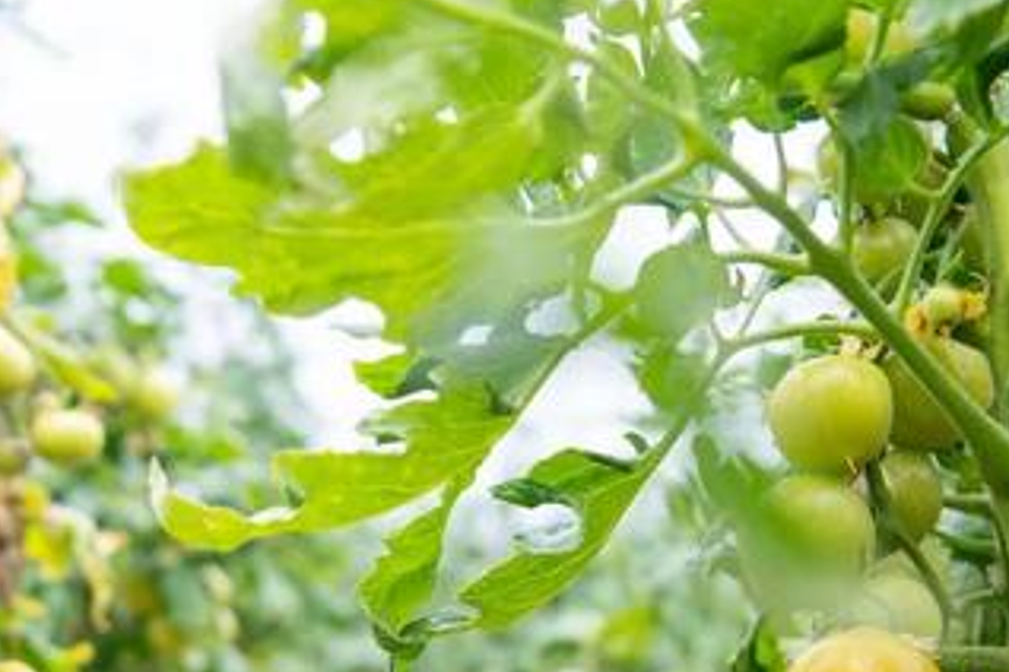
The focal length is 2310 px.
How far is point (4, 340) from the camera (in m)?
1.020
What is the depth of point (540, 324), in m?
0.541
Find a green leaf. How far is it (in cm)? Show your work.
Position in the image: (353, 473)
Opposite edges: (172, 537), (515, 416)
Apparent size = √((515 − 172)² + (537 − 416)²) = 364 px
True size ≈ 8.6 cm
Distance = focal length × true size / apparent size = 2310 × 8.6 / 364 = 54.6 cm
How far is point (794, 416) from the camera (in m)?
0.555
